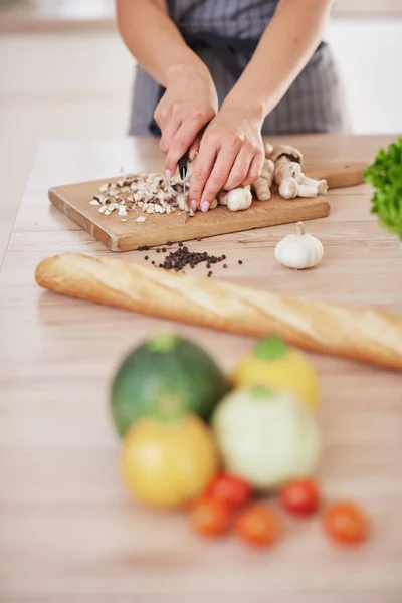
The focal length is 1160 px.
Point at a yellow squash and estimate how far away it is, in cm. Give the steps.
Position in the image: (168, 460)
Endpoints: (123, 476), (214, 444)
Span in pixels = sqrt((214 - 123)**2 + (476 - 444)**2) = 96 px
True span ~ 8.2 cm
Depth = focal length * true span / span in pixels = 1160 * 8.2 / 96 = 99.1 cm
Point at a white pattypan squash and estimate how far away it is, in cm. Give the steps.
Position in the image: (266, 436)
Endpoints: (217, 406), (317, 466)
Span in pixels = sqrt((317 - 217)**2 + (466 - 406)**2) = 117 px
True span ~ 9.9 cm
Depth = focal length * true span / span in pixels = 1160 * 9.9 / 117 = 98.2 cm
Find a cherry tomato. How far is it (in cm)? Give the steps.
Position in the image: (346, 523)
Endpoints: (325, 512), (367, 534)
Span in pixels = sqrt((367 - 325)**2 + (534 - 512)**2) = 47 px
True span ~ 4.0 cm
Depth = focal length * true span / span in pixels = 1160 * 4.0 / 47 = 98.7 cm
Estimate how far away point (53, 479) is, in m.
1.05
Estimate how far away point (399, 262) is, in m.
1.47
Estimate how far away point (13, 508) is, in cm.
101.6
